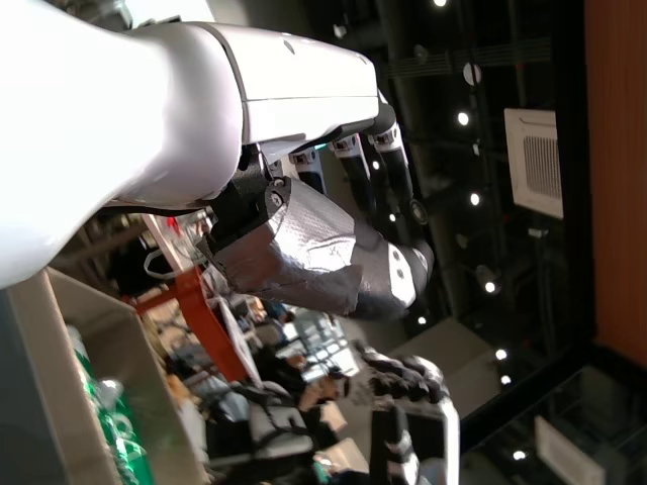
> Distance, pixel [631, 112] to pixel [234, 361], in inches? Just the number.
52.4
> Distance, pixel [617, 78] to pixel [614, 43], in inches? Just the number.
1.7
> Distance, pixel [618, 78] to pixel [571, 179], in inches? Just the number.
6.4
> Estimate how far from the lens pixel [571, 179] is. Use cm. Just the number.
62.9
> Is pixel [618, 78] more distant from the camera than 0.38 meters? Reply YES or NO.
YES.
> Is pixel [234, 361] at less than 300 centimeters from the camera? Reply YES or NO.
YES.
